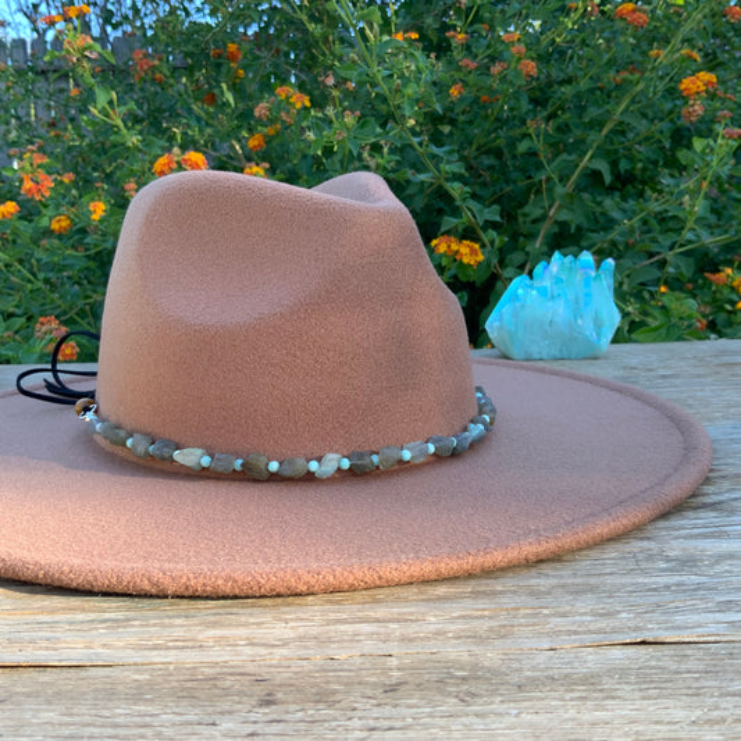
[request] Could you tell me the width of the hat crown @ (278, 319)?
[reply] 16.3 cm
[request] How long is the orange flower @ (458, 249), measured along its longest visible side?
[reply] 4.1 cm
[request] How long would the beaded hatband @ (292, 466) be if I held it up to a ruler?
[reply] 17.7 cm
